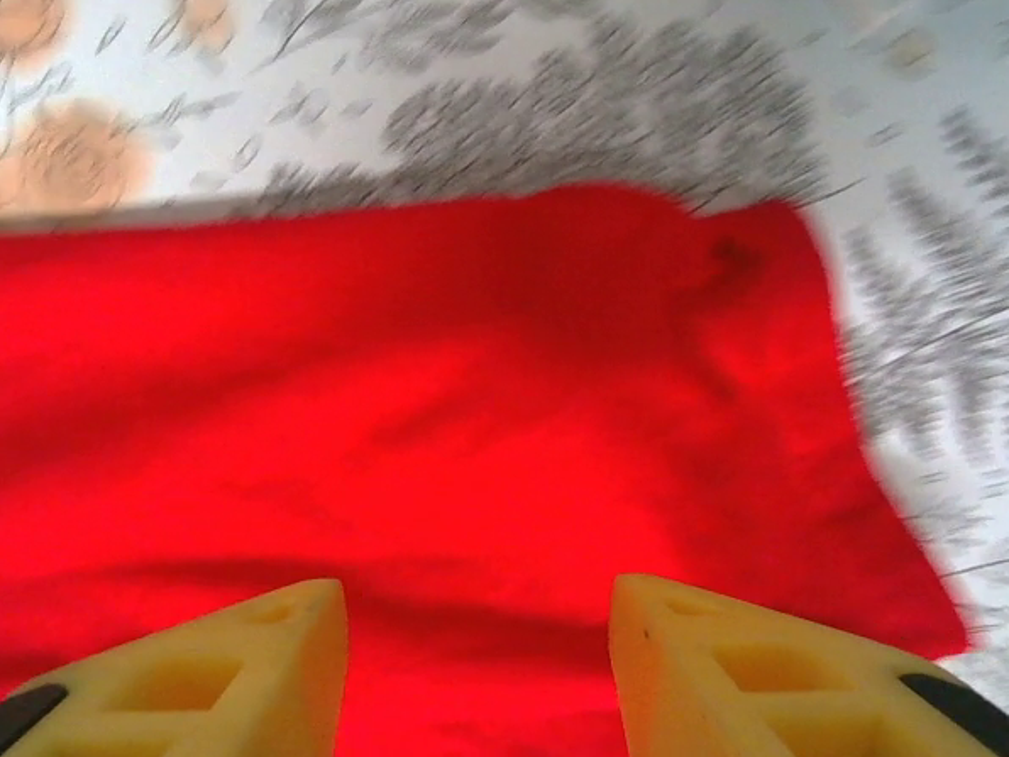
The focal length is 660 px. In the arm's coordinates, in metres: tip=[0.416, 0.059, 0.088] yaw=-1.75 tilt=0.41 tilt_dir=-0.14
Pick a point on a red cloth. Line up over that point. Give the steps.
Red cloth: pixel (434, 407)
Going straight down, the gripper lands at: (481, 488)
Offset right in the image: about -0.011 m
Offset up in the image: about 0.021 m
Image right, in the arm's axes = (cos(yaw), sin(yaw)) = (cos(-1.75), sin(-1.75)) = (-0.178, -0.984)
Image up, in the arm's axes = (-sin(yaw), cos(yaw)) = (0.984, -0.178)
Move = offset right * image right + offset up * image up = -0.011 * (-0.178, -0.984) + 0.021 * (0.984, -0.178) = (0.023, 0.007) m
Target = tip + move = (0.416, 0.059) + (0.023, 0.007) = (0.439, 0.066) m
Length of the move = sqrt(0.023^2 + 0.007^2) = 0.024 m
Lined up before the move (within 0.02 m)? 0.024 >= 0.02, so no
